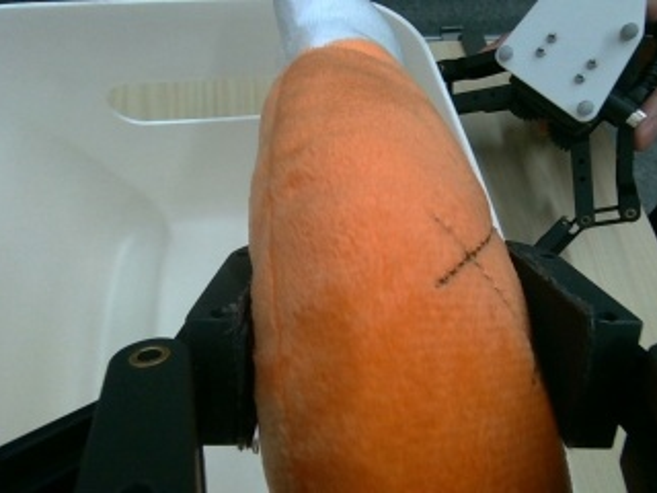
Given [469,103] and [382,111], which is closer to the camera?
[382,111]

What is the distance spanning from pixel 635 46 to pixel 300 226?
0.191 m

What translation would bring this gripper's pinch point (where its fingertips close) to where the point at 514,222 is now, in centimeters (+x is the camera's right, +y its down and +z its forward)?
(11.1, -2.4, 18.3)

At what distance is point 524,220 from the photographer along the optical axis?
29.6cm

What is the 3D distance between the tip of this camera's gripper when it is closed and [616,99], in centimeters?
16.1

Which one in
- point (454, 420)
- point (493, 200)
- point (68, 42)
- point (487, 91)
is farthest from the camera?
point (493, 200)

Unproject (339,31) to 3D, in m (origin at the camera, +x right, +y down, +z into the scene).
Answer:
(0.003, -0.058, 0.120)

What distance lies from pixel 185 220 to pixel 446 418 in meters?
0.248

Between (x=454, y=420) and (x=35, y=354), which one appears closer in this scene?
(x=454, y=420)

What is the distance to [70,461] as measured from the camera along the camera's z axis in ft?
0.215

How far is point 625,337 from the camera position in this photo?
6.7 cm

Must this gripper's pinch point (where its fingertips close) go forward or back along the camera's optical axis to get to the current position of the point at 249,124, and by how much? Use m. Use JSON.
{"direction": "forward", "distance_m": 0.113}

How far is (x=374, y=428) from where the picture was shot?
0.205 feet

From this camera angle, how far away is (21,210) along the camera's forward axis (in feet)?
0.682

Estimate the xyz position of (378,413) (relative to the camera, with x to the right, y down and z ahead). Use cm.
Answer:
(0.7, 2.4, 6.3)

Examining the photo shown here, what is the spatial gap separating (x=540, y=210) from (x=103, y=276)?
0.925 feet

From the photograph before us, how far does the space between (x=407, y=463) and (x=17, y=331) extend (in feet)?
0.682

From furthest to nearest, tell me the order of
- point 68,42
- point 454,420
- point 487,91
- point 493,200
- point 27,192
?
point 493,200 → point 487,91 → point 27,192 → point 68,42 → point 454,420

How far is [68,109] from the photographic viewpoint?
0.203m

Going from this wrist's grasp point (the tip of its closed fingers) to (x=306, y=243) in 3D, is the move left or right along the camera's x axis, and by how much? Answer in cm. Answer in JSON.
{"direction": "left", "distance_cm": 1.9}

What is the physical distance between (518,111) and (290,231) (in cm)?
23.3

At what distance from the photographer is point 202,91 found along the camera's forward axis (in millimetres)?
338

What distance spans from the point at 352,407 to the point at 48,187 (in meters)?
0.214

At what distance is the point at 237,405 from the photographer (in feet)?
0.241

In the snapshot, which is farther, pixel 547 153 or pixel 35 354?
pixel 547 153

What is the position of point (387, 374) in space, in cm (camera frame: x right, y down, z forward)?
(0.9, 1.9, 6.4)

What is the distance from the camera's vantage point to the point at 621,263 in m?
0.285
